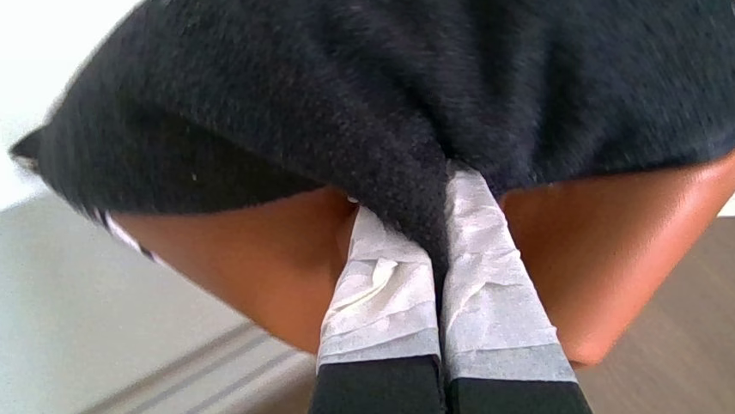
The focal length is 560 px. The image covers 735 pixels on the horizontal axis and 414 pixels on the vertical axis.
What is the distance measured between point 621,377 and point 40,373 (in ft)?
3.020

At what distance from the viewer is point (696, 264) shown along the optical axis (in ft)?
3.943

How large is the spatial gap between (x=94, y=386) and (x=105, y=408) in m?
0.032

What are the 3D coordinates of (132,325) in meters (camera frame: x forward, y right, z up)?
(0.765, -0.321, -0.162)

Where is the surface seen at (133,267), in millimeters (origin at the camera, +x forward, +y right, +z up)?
(802, -336, -87)

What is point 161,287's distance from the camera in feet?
2.632

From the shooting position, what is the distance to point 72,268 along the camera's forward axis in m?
0.776

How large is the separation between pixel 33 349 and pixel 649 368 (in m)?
1.004

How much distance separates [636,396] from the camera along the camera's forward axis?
0.988 m

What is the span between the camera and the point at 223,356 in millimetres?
779

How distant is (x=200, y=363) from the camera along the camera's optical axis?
2.510 feet

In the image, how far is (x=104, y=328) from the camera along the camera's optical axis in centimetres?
75.3

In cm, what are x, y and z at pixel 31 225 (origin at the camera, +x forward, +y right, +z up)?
(78.5, -47.4, -2.6)

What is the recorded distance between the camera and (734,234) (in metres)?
1.294

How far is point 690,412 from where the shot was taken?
1007 mm
